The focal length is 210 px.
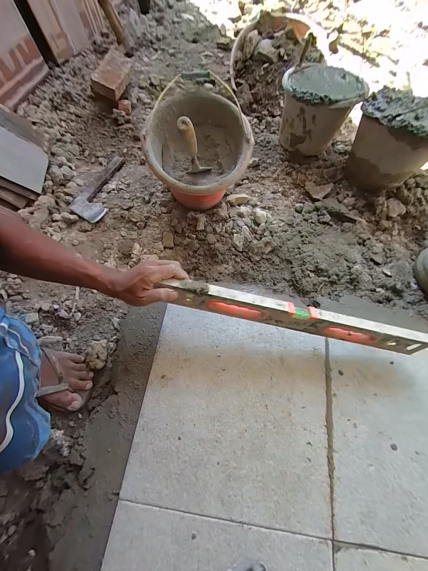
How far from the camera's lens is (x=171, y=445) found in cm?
41.0

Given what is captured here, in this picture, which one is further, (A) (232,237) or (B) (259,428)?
(A) (232,237)

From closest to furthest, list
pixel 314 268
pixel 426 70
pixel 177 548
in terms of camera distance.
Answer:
pixel 177 548
pixel 314 268
pixel 426 70

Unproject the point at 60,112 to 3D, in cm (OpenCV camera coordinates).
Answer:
(-60.9, -68.2, 83.3)

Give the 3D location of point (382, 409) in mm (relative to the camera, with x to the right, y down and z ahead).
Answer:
(374, 277, 468)

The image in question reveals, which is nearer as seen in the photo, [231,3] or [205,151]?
[205,151]

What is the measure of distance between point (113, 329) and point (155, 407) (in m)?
0.235

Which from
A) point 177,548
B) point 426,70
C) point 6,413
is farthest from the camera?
point 426,70

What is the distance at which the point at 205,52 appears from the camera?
122.7 centimetres

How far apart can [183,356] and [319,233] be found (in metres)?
0.581

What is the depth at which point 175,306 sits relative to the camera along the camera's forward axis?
1.712 feet

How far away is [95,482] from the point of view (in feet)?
1.276

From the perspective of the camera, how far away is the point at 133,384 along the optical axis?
454 mm

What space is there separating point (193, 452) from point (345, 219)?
79.9 centimetres

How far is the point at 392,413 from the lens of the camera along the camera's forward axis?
1.528 ft

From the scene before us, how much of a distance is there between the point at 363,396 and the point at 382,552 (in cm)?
25.4

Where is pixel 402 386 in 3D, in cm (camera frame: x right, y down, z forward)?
(43.5, 23.6, 49.0)

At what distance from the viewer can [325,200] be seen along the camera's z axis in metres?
0.766

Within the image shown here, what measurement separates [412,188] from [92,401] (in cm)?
121.4

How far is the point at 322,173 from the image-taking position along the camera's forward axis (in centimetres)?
83.8

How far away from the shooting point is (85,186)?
707 millimetres

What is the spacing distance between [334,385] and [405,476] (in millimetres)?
201

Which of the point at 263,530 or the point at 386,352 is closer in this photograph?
the point at 263,530
